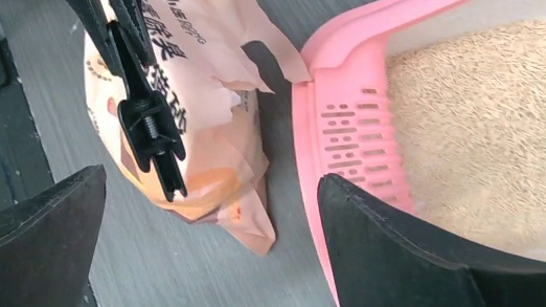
- As pictured, are the gripper fingers to the left or the right of the bag near [201, 16]?
- Right.
- is the robot hand on the right or left of the litter box near [343, 117] in this shot?
- Left.
- To reach the litter box near [343, 117], which vertical direction in the picture must the bag near [201, 16] travel?
- Down.
